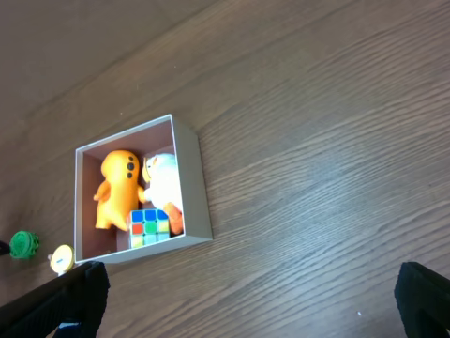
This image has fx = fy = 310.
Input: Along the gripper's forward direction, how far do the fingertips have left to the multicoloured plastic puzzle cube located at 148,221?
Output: 32 cm.
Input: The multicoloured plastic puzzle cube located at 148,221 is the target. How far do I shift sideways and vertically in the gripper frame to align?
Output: Left: 15 cm; down: 20 cm.
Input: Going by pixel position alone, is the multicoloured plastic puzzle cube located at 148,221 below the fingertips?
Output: No.
